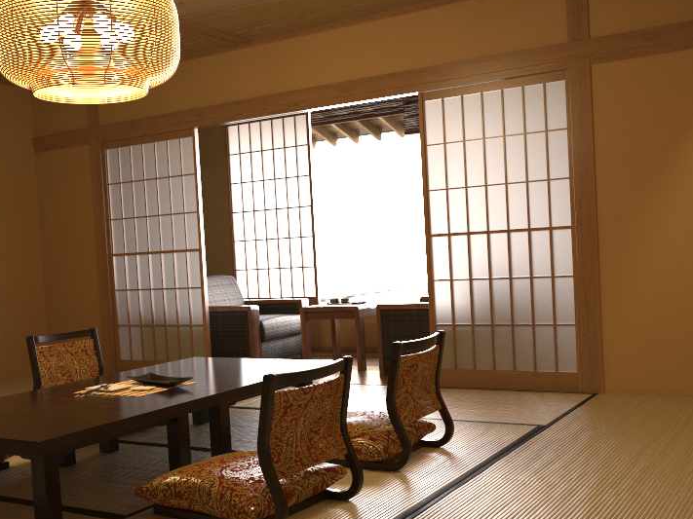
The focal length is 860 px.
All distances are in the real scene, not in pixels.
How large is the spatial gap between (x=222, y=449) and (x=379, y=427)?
0.71m

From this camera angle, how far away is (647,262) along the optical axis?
5.01 metres

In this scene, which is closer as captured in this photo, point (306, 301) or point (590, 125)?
point (590, 125)

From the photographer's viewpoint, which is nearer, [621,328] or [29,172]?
[621,328]

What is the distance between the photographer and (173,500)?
10.0 ft

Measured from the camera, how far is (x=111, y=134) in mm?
7065

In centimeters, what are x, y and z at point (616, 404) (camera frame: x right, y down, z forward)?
(149, 81, 481)

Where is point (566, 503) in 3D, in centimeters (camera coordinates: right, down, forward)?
(78, 87, 306)

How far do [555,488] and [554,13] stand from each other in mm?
3086

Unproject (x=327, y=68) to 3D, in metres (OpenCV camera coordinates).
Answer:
(-0.13, -1.32, 6.02)

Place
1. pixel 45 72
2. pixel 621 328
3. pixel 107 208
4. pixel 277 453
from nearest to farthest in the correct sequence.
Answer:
pixel 277 453 → pixel 45 72 → pixel 621 328 → pixel 107 208

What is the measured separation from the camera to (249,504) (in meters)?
2.87

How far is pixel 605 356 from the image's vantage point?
5.15m

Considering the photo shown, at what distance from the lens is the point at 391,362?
3.58 meters

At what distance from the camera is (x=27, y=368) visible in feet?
24.2

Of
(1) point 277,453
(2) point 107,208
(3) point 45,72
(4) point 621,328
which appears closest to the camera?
(1) point 277,453

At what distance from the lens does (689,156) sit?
16.0 feet

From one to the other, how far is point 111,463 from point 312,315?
304 cm

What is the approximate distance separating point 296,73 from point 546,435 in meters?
3.23

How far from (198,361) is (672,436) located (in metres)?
2.47

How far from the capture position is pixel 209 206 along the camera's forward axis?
8.73 m

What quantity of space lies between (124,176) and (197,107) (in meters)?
4.65

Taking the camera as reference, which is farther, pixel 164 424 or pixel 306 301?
pixel 306 301
